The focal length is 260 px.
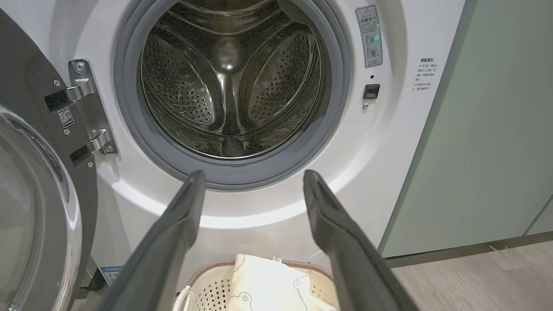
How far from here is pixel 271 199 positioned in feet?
1.587

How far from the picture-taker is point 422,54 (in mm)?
349

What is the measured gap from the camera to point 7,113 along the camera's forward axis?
0.154m

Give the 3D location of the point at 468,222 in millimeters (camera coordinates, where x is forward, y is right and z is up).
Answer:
(609, 432, -153)

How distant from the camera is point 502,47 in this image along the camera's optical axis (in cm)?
36.7

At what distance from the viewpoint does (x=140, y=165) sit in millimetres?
395

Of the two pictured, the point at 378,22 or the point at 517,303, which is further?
the point at 517,303

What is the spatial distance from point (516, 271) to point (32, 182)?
1.052 m

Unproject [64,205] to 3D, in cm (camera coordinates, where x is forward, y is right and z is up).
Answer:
(20.9, -18.9, -4.6)

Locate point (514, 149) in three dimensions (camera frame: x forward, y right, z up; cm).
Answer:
(49.7, 44.6, 1.1)

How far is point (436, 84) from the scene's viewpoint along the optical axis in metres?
0.381

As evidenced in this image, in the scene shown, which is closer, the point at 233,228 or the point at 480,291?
the point at 233,228

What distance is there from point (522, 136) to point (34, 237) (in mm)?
760

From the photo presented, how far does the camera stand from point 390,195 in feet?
1.649

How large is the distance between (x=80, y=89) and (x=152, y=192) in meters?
0.205

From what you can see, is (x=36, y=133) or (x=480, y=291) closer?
(x=36, y=133)

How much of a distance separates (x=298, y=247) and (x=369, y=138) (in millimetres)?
272

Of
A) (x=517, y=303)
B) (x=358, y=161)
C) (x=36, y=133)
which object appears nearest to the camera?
(x=36, y=133)

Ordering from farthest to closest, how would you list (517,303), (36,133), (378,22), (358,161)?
(517,303) > (358,161) > (378,22) > (36,133)

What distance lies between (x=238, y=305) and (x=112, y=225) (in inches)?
10.36

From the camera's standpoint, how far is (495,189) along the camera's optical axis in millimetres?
555

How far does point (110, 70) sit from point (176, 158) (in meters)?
0.170

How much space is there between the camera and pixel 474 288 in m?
0.671
